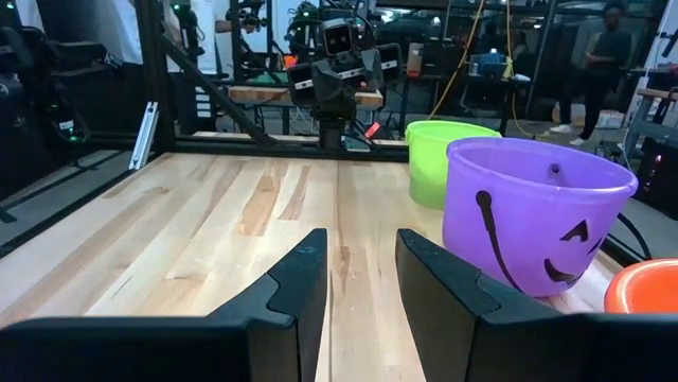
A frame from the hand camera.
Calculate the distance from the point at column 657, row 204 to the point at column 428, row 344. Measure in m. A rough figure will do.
3.66 m
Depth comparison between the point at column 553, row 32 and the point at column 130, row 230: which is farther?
the point at column 553, row 32
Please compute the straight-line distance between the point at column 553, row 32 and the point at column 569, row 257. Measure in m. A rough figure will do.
5.00 m
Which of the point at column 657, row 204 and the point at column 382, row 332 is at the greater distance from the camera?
the point at column 657, row 204
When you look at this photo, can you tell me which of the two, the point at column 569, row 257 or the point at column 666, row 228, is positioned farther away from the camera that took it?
the point at column 666, row 228
